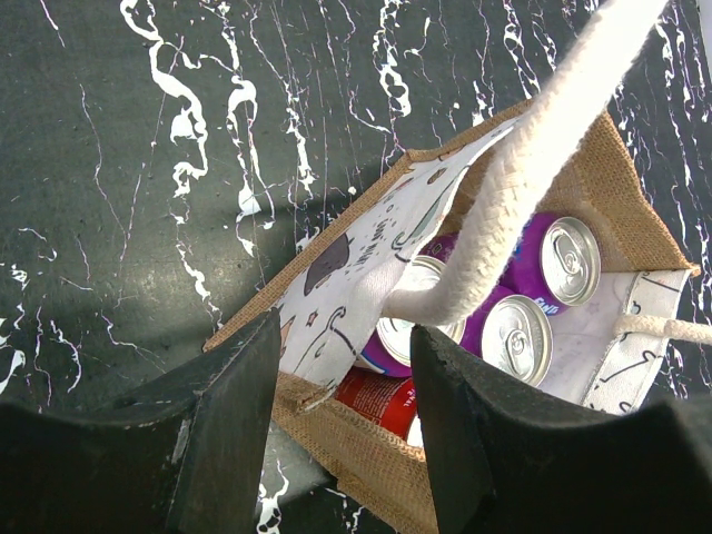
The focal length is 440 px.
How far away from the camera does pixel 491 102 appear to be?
401 millimetres

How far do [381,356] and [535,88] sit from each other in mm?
362

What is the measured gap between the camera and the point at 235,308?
0.281 meters

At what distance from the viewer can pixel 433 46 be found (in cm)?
37.5

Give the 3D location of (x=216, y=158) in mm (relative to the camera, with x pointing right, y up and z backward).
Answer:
(-86, 72, -283)

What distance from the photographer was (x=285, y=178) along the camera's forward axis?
0.304m

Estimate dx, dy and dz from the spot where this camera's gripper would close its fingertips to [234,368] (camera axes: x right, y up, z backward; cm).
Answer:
(-2.3, -0.3, 5.5)

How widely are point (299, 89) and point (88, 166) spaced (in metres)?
0.150

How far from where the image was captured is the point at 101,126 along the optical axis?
254 millimetres

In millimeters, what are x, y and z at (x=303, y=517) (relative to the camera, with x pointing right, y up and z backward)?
(-30, -166, -290)

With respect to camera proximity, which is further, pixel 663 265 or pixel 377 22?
pixel 377 22

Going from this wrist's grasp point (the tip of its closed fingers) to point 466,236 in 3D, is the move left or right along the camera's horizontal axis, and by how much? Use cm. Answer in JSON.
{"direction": "right", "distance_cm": 2.5}

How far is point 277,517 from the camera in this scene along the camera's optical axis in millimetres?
283

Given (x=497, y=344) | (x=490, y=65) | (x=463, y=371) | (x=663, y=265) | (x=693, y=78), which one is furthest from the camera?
(x=693, y=78)

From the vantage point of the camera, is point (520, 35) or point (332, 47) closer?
point (332, 47)

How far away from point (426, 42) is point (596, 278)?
9.53 inches

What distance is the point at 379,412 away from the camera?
0.212 meters

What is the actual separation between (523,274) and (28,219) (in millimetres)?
278

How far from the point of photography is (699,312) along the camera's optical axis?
536mm

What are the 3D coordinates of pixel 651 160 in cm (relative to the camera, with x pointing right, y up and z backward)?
(36.2, 13.0, -51.4)

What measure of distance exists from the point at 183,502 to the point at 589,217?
265 millimetres

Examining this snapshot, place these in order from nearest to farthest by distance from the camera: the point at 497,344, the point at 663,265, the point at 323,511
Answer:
1. the point at 497,344
2. the point at 663,265
3. the point at 323,511

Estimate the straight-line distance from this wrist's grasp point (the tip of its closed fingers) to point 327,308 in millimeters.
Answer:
35

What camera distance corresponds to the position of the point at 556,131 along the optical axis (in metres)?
0.071

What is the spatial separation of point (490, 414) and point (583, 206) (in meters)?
0.226

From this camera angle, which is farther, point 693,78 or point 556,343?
point 693,78

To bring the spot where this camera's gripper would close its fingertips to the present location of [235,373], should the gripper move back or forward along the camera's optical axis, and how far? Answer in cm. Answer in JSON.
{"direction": "back", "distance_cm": 5.6}
